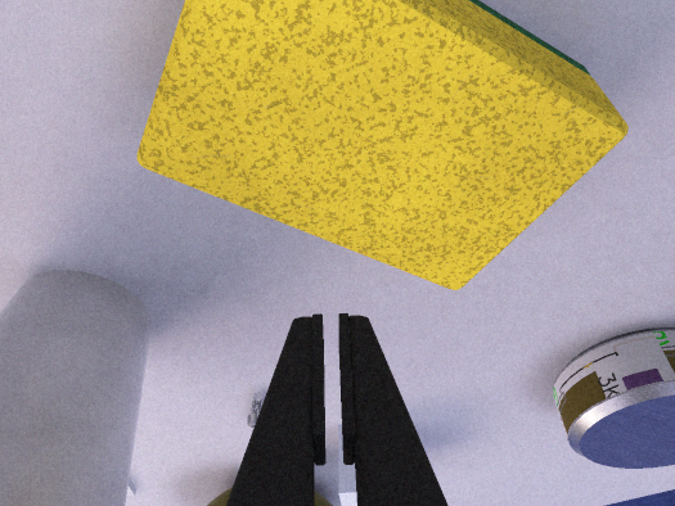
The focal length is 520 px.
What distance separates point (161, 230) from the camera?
208 millimetres

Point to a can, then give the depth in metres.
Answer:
(648, 398), 0.231 metres

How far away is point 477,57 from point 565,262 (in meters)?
0.126

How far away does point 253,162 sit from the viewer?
14.3cm

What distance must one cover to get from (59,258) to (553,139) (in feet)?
0.639

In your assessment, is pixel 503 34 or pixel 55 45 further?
pixel 55 45

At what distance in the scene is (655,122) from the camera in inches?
6.91

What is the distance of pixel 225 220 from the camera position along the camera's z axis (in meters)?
0.204

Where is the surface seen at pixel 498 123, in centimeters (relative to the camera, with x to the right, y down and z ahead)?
(4.1, -3.3, 13.5)

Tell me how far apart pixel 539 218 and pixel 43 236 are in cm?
19.8

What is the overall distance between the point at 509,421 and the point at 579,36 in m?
0.233

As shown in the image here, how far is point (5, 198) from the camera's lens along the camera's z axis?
0.196m

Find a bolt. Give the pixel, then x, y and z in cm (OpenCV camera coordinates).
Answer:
(255, 410), at (-4.7, 9.0, 29.6)

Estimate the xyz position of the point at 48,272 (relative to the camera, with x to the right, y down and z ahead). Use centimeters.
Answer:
(-12.6, 0.9, 22.3)

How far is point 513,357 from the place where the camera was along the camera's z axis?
0.269 m

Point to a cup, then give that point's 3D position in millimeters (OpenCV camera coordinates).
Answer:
(34, 436), at (-99, 59, 165)

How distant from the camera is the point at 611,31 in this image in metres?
0.155

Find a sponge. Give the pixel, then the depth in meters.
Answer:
(372,109), 0.132 meters

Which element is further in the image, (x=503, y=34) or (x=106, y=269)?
(x=106, y=269)

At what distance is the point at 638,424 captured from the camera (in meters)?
0.246
